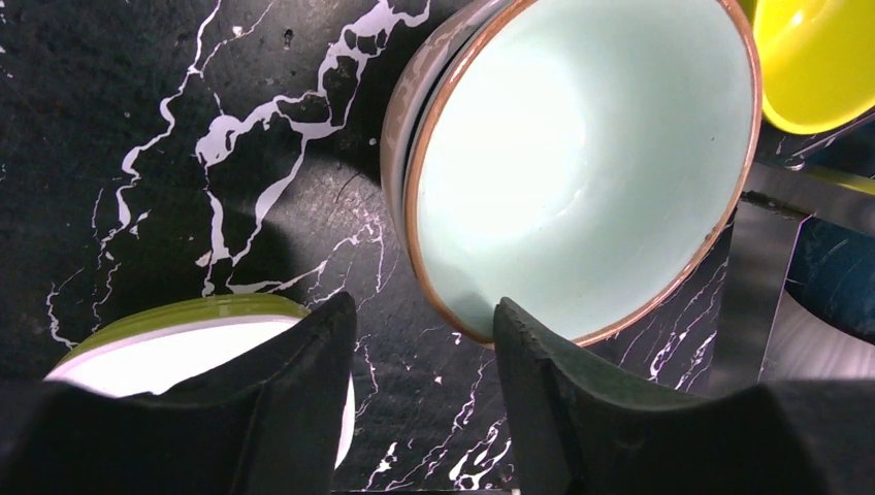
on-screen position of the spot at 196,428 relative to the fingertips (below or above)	below
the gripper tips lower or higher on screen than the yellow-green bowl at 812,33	lower
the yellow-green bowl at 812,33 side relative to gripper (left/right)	right
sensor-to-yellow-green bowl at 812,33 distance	19 cm
